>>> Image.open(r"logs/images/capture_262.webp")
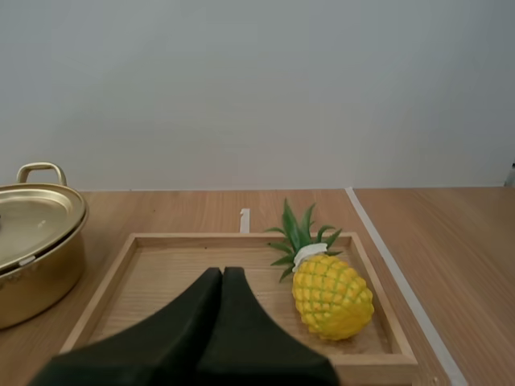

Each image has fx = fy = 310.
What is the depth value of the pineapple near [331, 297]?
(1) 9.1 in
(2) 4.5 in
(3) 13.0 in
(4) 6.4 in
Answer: (1)
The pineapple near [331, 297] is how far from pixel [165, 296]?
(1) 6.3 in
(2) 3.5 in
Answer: (1)
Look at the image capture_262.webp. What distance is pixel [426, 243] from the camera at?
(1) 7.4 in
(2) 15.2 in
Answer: (2)
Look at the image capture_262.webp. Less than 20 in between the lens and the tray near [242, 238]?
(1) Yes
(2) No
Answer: (1)
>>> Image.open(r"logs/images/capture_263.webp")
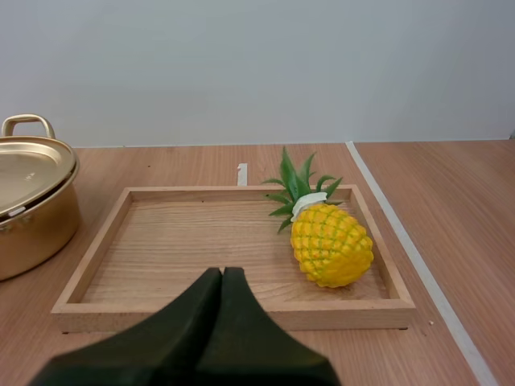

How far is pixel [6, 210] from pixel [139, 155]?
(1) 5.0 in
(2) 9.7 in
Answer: (2)
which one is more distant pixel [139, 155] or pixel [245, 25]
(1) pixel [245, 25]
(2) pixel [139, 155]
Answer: (2)
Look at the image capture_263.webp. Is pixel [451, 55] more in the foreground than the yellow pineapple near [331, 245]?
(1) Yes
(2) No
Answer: (2)
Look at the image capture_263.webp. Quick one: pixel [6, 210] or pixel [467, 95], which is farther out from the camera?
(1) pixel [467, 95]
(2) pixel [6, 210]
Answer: (1)
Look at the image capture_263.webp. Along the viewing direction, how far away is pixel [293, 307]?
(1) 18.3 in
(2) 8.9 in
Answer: (2)
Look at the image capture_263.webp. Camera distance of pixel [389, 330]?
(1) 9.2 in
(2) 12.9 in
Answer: (1)
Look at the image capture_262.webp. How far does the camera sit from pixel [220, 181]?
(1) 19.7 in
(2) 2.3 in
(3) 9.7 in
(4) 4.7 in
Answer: (1)
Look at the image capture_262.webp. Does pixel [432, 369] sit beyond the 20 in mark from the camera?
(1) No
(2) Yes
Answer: (1)
